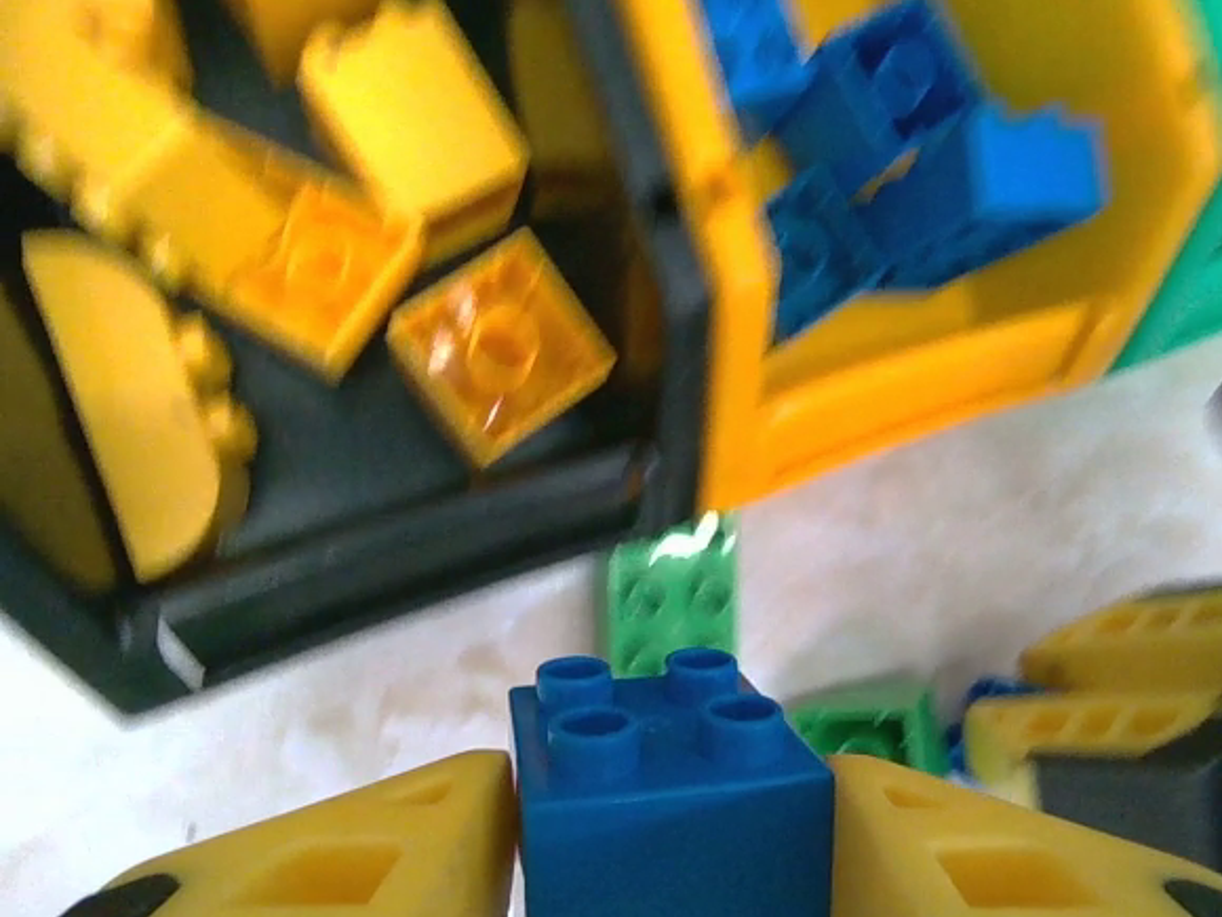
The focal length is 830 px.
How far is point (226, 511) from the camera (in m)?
0.167
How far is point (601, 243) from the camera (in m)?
0.156
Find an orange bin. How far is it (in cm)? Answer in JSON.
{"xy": [896, 367], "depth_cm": 18.6}
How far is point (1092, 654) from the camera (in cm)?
20.2
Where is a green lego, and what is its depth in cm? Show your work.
Pixel: (671, 584)
Endpoints: (605, 595), (734, 595)
Span in pixels = 734 − 605 = 129 px
Physical span ≈ 3.1 cm
Distance = focal length × physical span ÷ span in pixels = 830 × 3.1 ÷ 129 = 19.9 cm
